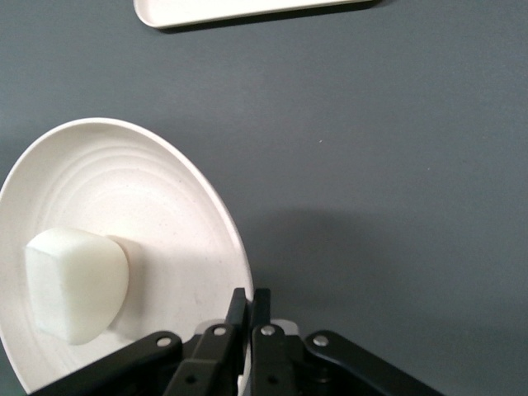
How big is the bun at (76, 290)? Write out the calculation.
True size ≈ 6.6 cm
Edge pixels: (76, 228), (76, 345)
Size in pixels = 345 - 228 = 117 px
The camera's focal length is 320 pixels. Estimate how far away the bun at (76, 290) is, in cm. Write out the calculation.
Distance = focal length * true size / size in pixels = 320 * 6.6 / 117 = 18.1 cm
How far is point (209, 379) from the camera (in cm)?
8.6
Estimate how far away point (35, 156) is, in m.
0.196
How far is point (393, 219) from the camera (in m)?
0.318
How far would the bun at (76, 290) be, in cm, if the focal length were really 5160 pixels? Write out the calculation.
Distance = focal length * true size / size in pixels = 5160 * 6.6 / 117 = 291.1 cm
